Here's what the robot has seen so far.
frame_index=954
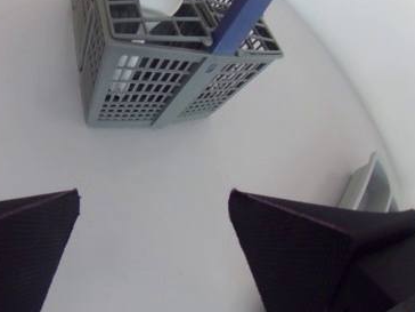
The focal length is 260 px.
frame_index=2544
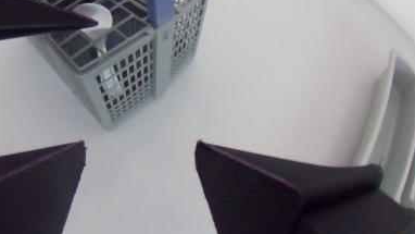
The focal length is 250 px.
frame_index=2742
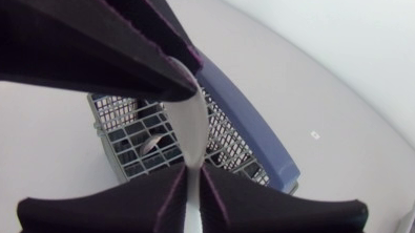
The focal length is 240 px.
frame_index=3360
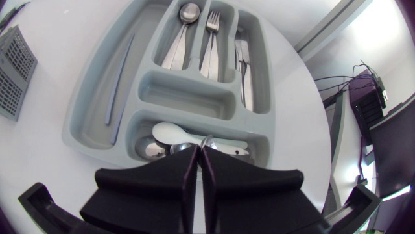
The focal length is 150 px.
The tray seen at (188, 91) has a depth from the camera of 20 cm.
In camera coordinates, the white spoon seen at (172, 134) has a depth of 17 cm.
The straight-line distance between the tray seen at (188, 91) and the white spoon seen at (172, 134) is 6 cm.
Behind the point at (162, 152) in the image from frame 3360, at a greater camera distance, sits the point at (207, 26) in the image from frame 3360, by 10 cm.
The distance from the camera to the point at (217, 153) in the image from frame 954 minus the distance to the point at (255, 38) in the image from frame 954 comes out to 9 cm.
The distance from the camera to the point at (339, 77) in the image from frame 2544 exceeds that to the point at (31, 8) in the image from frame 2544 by 25 cm.
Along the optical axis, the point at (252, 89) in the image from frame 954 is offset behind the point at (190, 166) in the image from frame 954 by 9 cm.
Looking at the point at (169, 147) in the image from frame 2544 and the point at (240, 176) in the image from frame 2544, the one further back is the point at (169, 147) in the image from frame 2544.
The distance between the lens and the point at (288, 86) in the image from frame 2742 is 54 cm.
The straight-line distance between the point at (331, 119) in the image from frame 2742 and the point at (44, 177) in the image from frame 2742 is 57 cm.
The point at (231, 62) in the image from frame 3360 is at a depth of 25 cm.
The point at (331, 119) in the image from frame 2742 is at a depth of 49 cm.
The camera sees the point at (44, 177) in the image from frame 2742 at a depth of 29 cm.
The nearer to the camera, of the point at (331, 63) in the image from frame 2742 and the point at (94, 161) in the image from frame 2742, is the point at (94, 161) in the image from frame 2742.
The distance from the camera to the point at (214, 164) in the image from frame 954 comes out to 28 cm.
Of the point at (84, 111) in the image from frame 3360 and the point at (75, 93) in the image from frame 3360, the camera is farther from the point at (84, 111) in the image from frame 3360.
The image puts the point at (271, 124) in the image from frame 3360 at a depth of 20 cm.
